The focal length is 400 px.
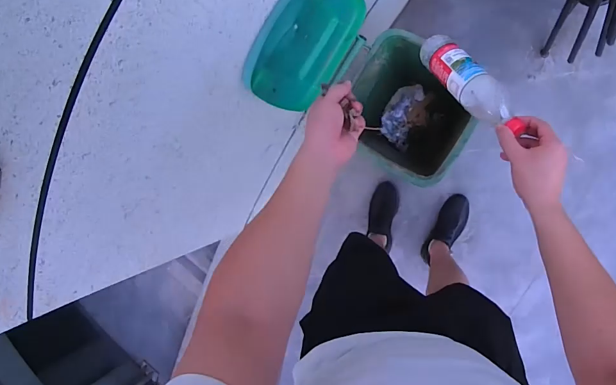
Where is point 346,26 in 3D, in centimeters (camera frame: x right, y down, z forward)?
(7.8, -41.3, 92.3)

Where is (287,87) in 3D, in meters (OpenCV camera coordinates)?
(-0.054, -0.240, 0.902)

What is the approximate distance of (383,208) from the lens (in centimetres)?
142.3

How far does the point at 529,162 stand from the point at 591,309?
20.5 centimetres

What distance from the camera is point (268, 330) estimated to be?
1.215ft

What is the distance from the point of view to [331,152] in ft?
1.738

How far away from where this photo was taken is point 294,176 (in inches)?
19.84

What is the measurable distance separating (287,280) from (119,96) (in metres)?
0.334

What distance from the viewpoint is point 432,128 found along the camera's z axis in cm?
121.9

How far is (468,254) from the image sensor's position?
1372mm

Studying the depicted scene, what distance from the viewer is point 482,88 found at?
0.542 metres

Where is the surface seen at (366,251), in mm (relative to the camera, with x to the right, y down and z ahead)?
(139, 143, 941)

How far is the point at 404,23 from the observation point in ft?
4.623

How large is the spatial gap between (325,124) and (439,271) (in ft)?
2.707

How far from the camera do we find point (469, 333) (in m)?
0.622
